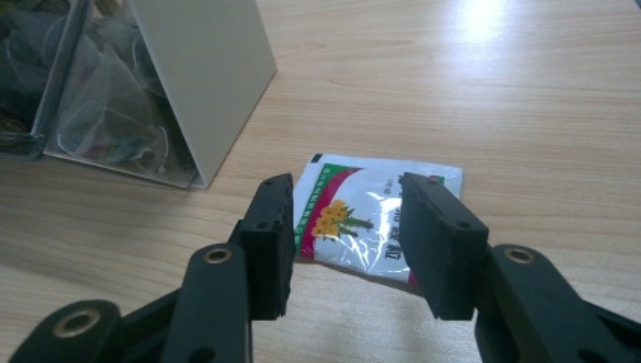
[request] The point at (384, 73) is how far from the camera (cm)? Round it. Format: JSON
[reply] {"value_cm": 24}
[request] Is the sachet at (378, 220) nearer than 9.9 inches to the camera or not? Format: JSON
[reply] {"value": true}
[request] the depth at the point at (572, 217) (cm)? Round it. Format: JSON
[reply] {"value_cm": 15}
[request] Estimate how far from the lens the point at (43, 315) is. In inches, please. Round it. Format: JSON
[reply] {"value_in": 7}
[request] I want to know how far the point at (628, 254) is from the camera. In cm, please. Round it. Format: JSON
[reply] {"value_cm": 13}
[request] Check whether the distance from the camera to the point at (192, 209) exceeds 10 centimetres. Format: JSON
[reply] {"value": true}
